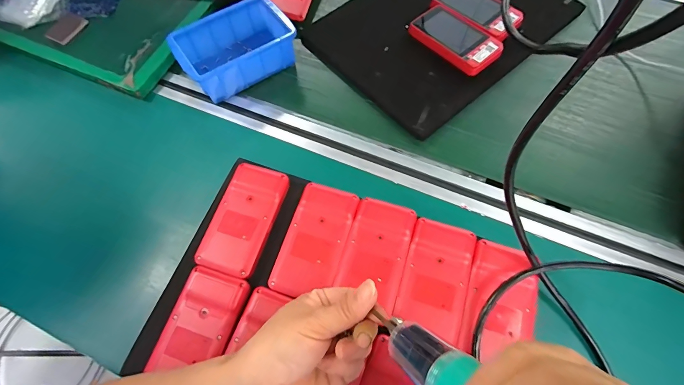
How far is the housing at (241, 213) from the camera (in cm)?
36.5
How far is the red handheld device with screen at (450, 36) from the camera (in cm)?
46.2
